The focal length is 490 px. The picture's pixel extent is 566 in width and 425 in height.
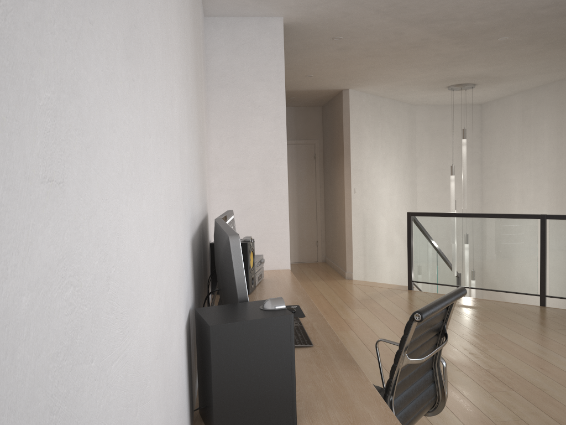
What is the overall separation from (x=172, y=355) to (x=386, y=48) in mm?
4369

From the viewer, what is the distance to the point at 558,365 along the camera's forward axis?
3694 mm

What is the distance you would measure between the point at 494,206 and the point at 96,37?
8820 mm

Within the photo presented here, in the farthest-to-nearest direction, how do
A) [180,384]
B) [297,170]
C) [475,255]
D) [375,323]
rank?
[297,170] > [475,255] > [375,323] > [180,384]

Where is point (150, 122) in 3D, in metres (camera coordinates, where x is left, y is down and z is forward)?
(0.23, -0.15, 0.83)

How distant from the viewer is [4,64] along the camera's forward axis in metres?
0.29

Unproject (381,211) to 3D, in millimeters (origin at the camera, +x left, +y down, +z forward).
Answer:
(-1536, -22, 7672)

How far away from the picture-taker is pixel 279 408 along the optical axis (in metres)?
1.38

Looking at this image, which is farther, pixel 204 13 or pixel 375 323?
pixel 375 323

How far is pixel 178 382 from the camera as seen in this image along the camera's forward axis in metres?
1.11

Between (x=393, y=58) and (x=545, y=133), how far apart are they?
10.6 feet

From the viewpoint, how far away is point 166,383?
0.92 metres

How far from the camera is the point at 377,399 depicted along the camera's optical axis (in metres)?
1.55

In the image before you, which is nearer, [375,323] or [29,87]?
[29,87]

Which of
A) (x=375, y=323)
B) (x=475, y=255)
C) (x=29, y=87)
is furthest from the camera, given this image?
(x=475, y=255)

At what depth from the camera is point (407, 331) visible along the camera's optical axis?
1.70 m

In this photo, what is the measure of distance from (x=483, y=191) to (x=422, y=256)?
3343 millimetres

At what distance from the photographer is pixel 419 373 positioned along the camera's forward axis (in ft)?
6.55

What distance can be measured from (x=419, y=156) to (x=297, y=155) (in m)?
2.19

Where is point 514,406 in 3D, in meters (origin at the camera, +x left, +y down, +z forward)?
(-1.45, 1.21, 3.07)

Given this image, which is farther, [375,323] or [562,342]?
[375,323]

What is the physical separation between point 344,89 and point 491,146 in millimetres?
3233

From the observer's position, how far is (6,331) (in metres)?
0.28
